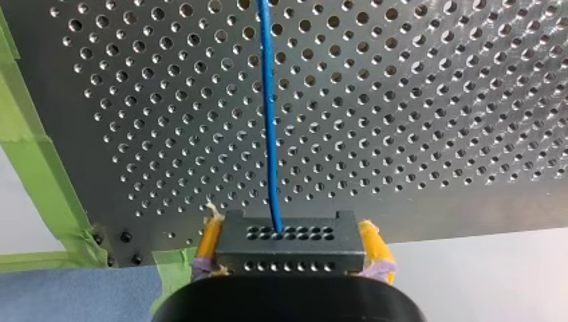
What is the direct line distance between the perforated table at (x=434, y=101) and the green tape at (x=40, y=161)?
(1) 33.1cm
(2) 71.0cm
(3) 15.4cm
(1) 33.1cm
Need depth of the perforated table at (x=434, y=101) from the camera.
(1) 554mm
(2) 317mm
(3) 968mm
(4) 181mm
(2) 317mm
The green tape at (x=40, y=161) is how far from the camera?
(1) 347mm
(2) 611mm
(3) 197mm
(1) 347mm
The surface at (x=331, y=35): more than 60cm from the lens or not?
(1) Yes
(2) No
(2) No
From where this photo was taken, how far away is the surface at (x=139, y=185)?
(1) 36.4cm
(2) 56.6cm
(1) 36.4cm
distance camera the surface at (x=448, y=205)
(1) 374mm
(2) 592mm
(1) 374mm
